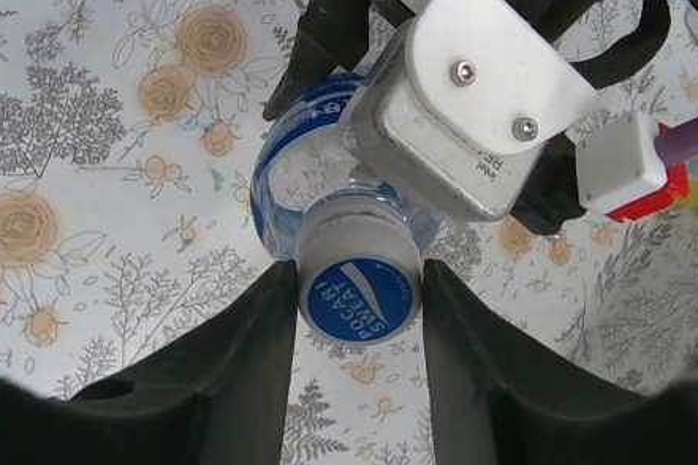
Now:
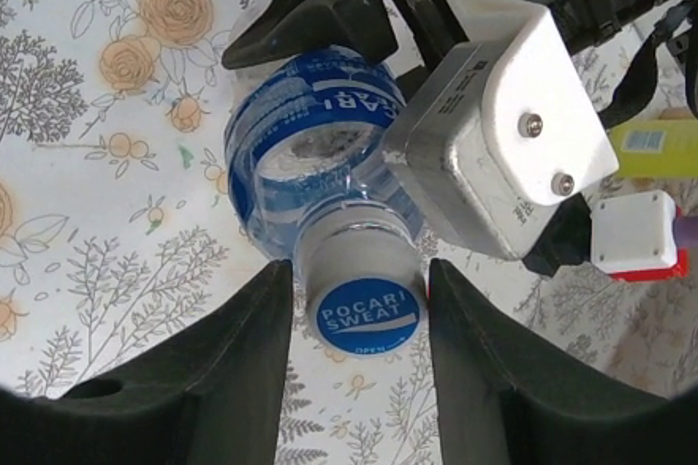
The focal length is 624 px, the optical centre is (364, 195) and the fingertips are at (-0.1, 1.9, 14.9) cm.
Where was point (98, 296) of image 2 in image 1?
[132, 309]
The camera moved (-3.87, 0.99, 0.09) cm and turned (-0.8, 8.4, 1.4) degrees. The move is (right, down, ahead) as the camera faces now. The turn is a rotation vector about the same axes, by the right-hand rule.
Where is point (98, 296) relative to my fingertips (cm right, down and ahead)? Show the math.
In image 1: (132, 309)
Lens distortion: small
Without the rotation = (132, 309) rotated by (0.8, -8.4, -1.4) degrees = (25, 315)
Shift in x = 25 - 98 = -73 px
Pixels from centre = 25 - 364 = -339 px
Depth = (focal length · move right - pixels from centre · move ahead) / shift = (624 · (-3.87) - (-339) · 0.09) / (-73) = (-2414.88 - (-30.51)) / (-73) = -2384.37 / (-73) = 32.7 cm
Right of the camera = (x - centre x) · depth / focal length = (98 - 364) · 32.7 / 624 = -13.9 cm
Down from the camera = (y - centre y) · depth / focal length = (296 - 195) · 32.7 / 624 = 5.3 cm
From the fingertips = (right, down, depth) - fingertips = (-13.9, 5.3, 32.7) - (-0.1, 1.9, 14.9) = (-13.8, 3.4, 17.8) cm
Between the fingers? no
